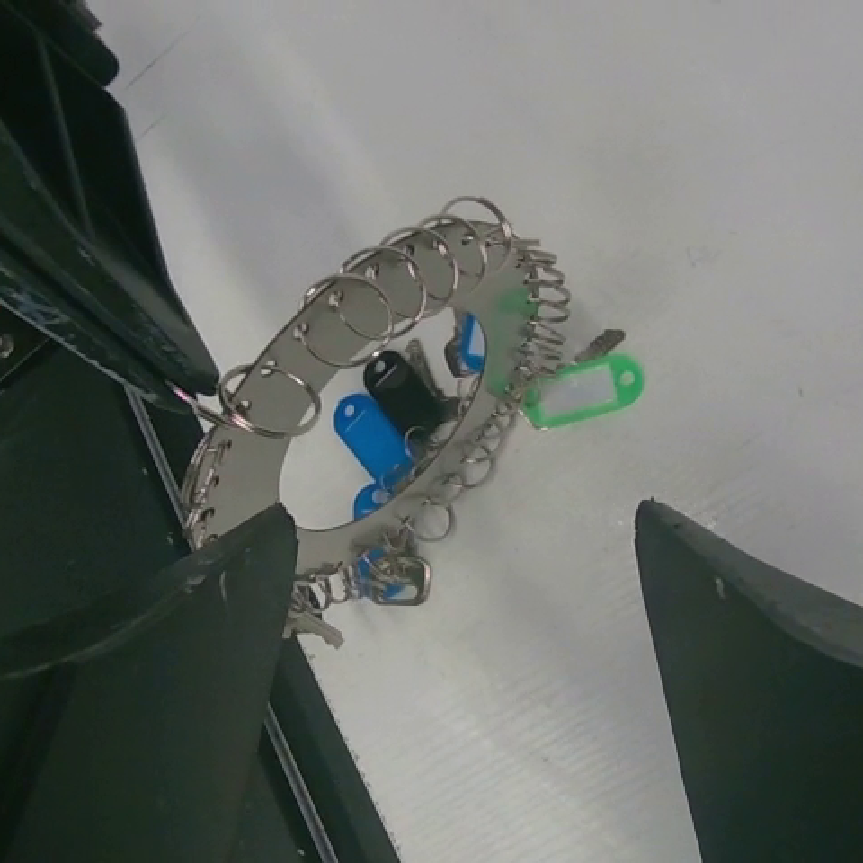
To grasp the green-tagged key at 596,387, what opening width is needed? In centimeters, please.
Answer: 2.2 cm
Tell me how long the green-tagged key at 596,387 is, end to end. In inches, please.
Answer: 1.9 in
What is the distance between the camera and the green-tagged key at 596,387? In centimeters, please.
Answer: 28.1 cm
